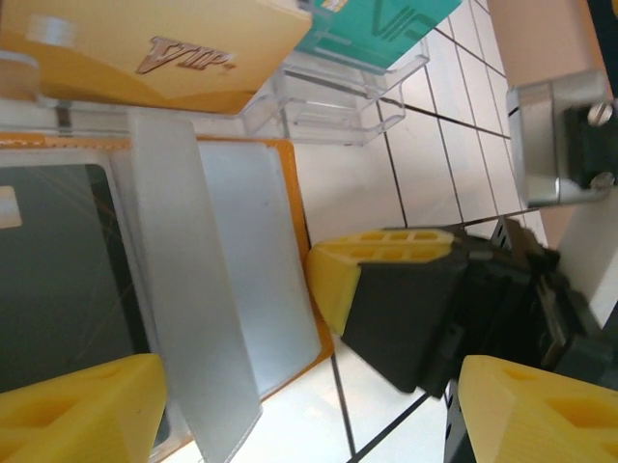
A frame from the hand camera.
Is the point at (389,319) nearer to the camera than the dark card @ (57,279), or the other way round?
=> The dark card @ (57,279) is nearer the lens.
Which is the far one, the point at (100,23) or the teal card @ (386,24)?
=> That's the teal card @ (386,24).
The point at (389,319) and the teal card @ (386,24): distance (inches)?
=> They're about 5 inches apart.
Who's closer to the camera, the point at (317,141) or the point at (581,200)?
=> The point at (581,200) is closer.
Pick the farther one: the point at (421,218) or the point at (46,203).
=> The point at (421,218) is deeper.
Measure the dark card @ (57,279) to the point at (100,23), straight line. [inches]
=> Around 3 inches, point to point.
